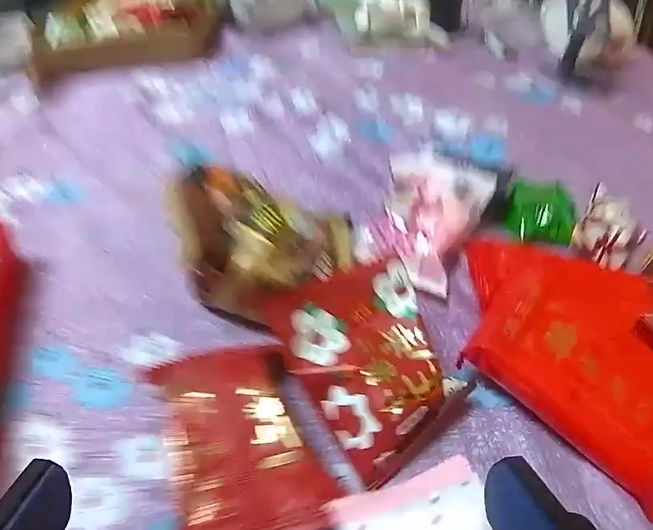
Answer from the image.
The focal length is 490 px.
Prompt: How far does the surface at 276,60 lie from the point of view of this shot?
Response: From the look of it, the surface at 276,60 is 399 mm from the camera.

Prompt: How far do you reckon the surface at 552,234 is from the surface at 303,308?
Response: The surface at 552,234 and the surface at 303,308 are 152 mm apart.

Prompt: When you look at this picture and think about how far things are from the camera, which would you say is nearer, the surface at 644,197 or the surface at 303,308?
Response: Of the two, the surface at 644,197 and the surface at 303,308, the one nearest the camera is the surface at 303,308.

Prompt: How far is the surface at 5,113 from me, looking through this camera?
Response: Looking through the camera, the surface at 5,113 is about 333 mm away.

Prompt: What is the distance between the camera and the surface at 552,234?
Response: The surface at 552,234 is at a depth of 244 mm.

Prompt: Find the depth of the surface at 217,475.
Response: Seen from the camera, the surface at 217,475 lies at a depth of 135 mm.

